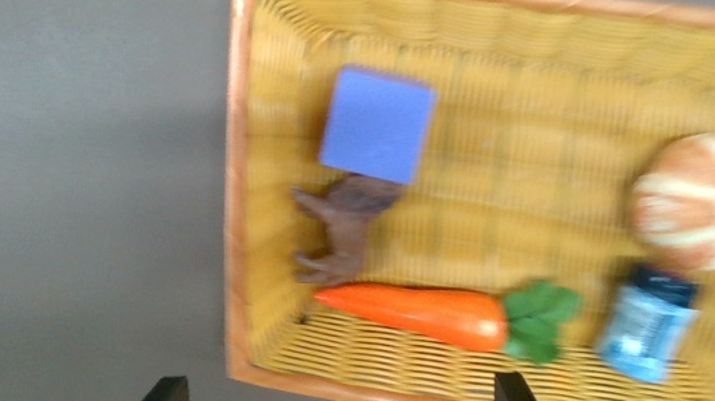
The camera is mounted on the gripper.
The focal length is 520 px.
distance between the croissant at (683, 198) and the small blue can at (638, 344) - 0.107 m.
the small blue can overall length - 0.076 m.
